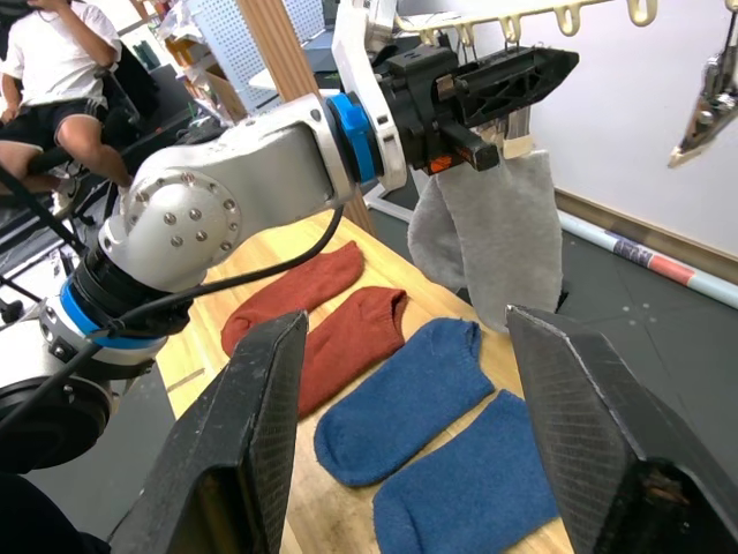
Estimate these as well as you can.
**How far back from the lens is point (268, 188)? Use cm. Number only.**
23.0

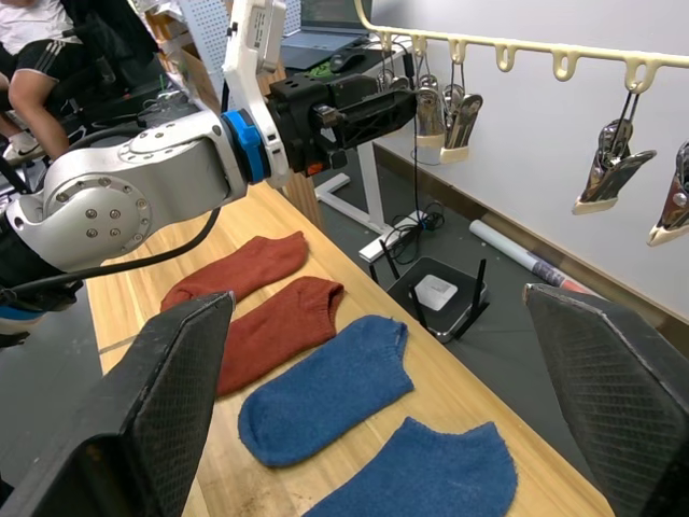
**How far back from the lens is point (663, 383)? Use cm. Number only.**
6.1

